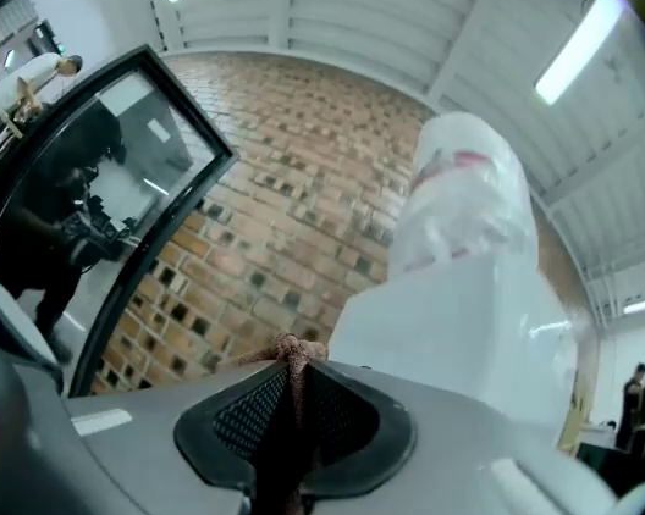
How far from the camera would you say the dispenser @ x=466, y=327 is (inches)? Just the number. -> 3.8
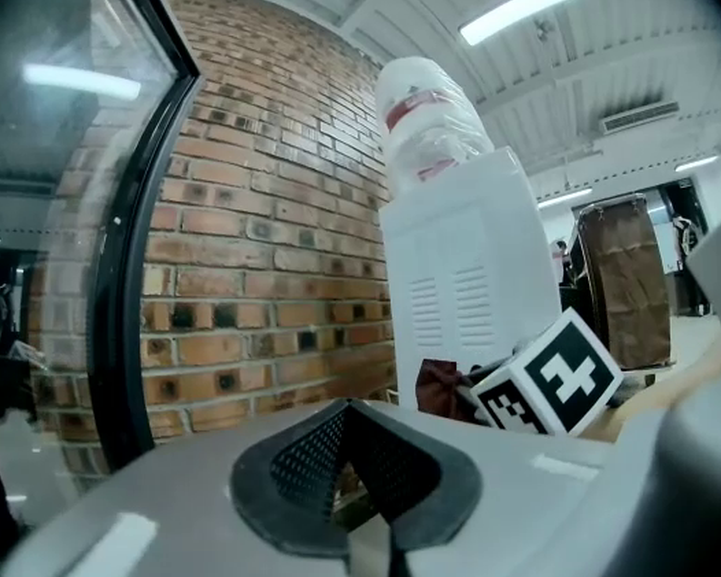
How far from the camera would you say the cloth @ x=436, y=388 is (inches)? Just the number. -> 11.0
